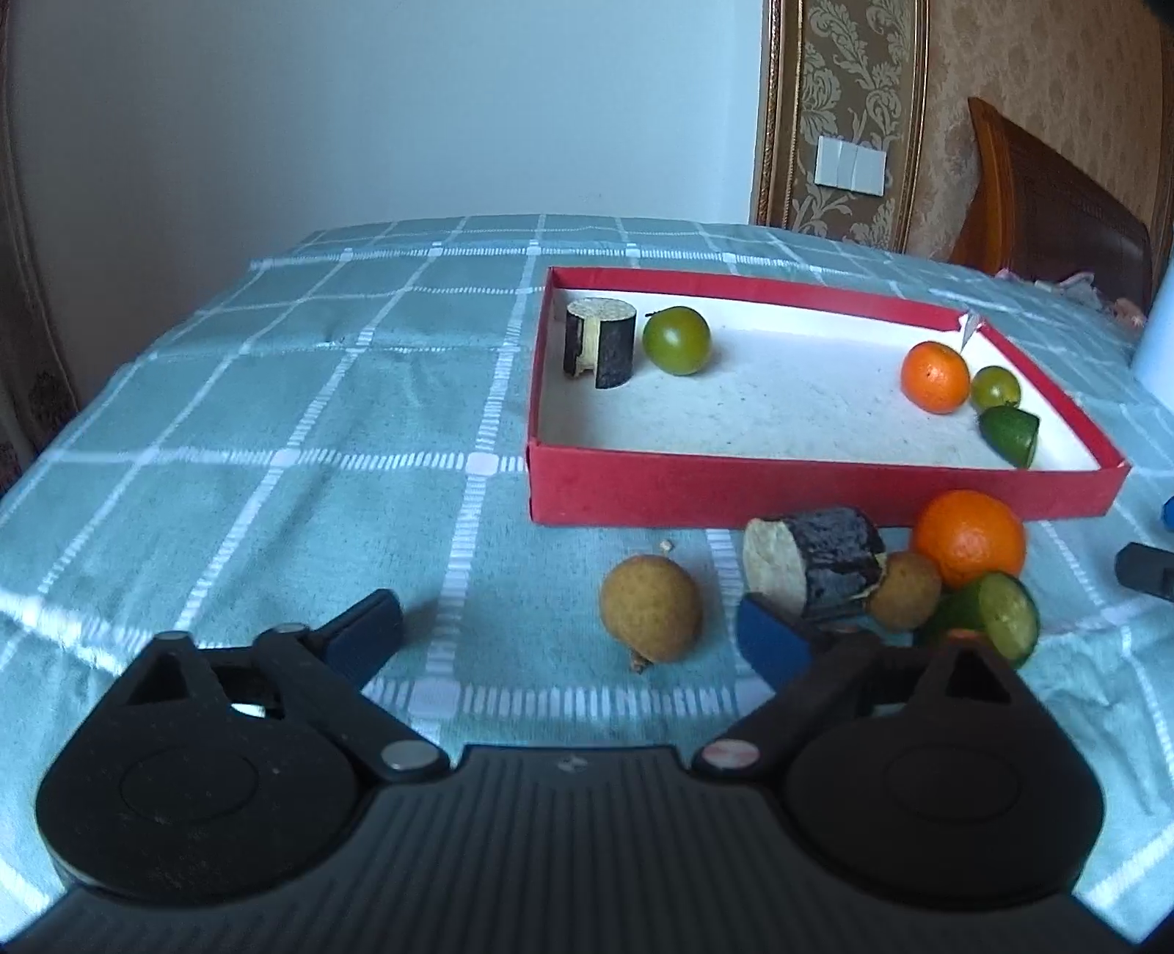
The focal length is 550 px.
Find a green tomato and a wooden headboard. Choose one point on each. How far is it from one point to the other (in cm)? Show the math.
Green tomato: pixel (674, 339), depth ≈ 25.1 cm
Wooden headboard: pixel (1012, 230), depth ≈ 83.1 cm
Difference across the image ≈ 103.7 cm
Depth difference = 83.1 - 25.1 = 58.0 cm
Distance = √(difference across the image² + depth difference²) = √(103.7² + 58.0²) = 118.8 cm
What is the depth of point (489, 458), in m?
0.22
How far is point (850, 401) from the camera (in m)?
0.26
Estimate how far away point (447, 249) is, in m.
0.46
